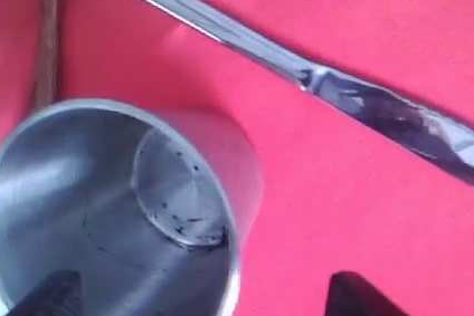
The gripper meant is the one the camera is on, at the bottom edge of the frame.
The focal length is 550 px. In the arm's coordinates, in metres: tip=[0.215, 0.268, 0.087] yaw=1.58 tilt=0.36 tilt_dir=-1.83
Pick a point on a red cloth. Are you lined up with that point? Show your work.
Red cloth: at (439, 6)
Where the gripper would land: (233, 275)
Error right in the image ≈ 0.044 m
Error up in the image ≈ 0.067 m
Image right, in the arm's axes = (cos(yaw), sin(yaw)) = (cos(1.58), sin(1.58)) = (-0.009, 1.000)
Image up, in the arm's axes = (-sin(yaw), cos(yaw)) = (-1.000, -0.009)
Move = error right * image right + error up * image up = 0.044 * (-0.009, 1.000) + 0.067 * (-1.000, -0.009) = (-0.067, 0.043) m
New position = tip + move = (0.215, 0.268) + (-0.067, 0.043) = (0.148, 0.311) m
Length of the move = sqrt((-0.067)^2 + 0.043^2) = 0.080 m
Lined up (within 0.02 m)? 0.080 >= 0.02, so no
